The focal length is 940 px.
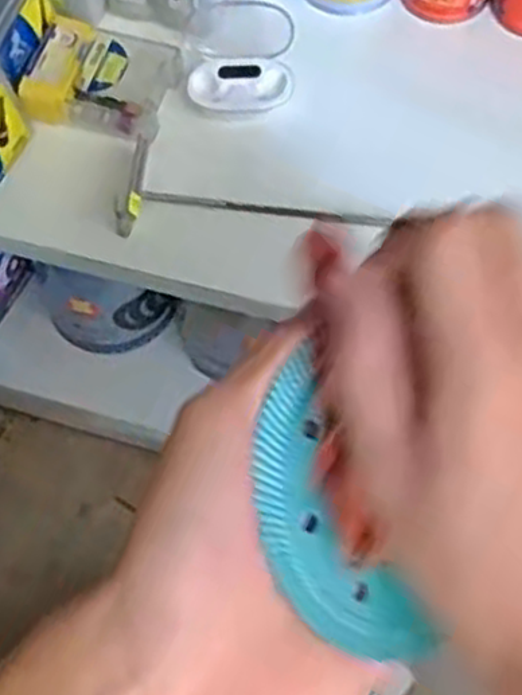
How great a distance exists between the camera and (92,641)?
0.259 m

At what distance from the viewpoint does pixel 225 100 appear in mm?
546

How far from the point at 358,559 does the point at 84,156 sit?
0.342 m

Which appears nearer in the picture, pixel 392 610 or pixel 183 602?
pixel 183 602

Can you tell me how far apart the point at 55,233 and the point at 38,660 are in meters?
0.329

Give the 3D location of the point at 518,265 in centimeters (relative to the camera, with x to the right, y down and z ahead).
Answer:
(7.2, -2.3, 26.4)

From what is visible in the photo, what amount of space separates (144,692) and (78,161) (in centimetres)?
35.9

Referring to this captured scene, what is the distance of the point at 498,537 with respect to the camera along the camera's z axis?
0.259 meters

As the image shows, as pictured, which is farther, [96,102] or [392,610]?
[96,102]

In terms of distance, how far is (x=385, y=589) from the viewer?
29.2 centimetres

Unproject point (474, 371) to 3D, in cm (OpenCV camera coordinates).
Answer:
(5.6, 0.6, 25.4)

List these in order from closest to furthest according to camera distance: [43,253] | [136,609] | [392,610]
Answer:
1. [136,609]
2. [392,610]
3. [43,253]

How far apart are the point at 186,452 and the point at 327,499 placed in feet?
0.149

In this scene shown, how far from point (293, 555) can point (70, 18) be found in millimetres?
401

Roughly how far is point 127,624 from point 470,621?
0.093 metres

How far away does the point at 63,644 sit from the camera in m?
0.260

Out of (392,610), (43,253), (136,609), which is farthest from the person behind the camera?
(43,253)

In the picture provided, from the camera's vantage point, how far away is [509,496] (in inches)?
10.01

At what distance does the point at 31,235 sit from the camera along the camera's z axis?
544mm

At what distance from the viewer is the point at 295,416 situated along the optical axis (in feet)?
0.927

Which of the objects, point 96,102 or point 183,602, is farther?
point 96,102

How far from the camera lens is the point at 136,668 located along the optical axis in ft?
0.844

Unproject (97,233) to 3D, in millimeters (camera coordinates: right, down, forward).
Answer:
(-96, -67, 551)
